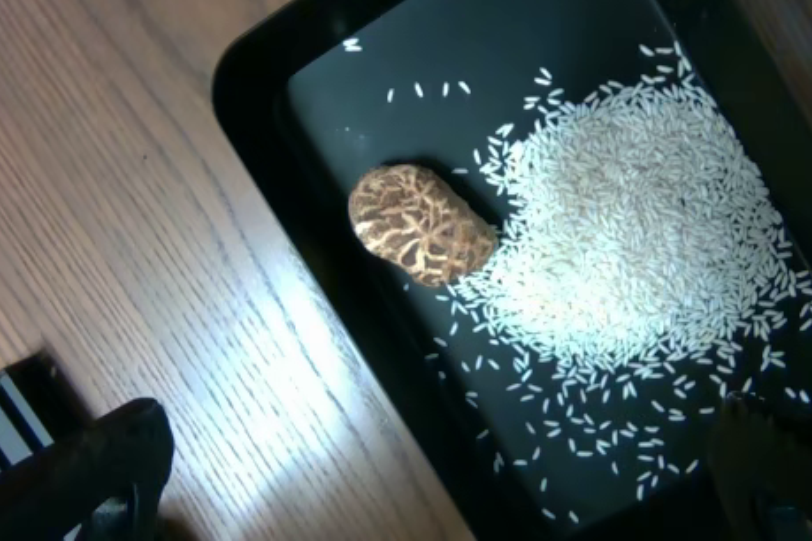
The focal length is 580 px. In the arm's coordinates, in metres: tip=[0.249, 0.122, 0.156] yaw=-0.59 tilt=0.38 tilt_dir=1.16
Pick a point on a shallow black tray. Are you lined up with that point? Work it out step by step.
Shallow black tray: at (314, 126)
Going straight down, the gripper lands at: (463, 274)
Error right in the image ≈ -0.070 m
Error up in the image ≈ 0.063 m
Image right, in the arm's axes = (cos(yaw), sin(yaw)) = (cos(-0.59), sin(-0.59)) = (0.831, -0.556)
Image up, in the arm's axes = (-sin(yaw), cos(yaw)) = (0.556, 0.831)
Move = error right × image right + error up × image up = -0.070 × (0.831, -0.556) + 0.063 × (0.556, 0.831) = (-0.023, 0.091) m
Goal = tip + move = (0.249, 0.122) + (-0.023, 0.091) = (0.226, 0.213) m
Length of the move = √((-0.023)² + 0.091²) = 0.094 m
Lined up (within 0.02 m)? 0.094 ≥ 0.02, so no
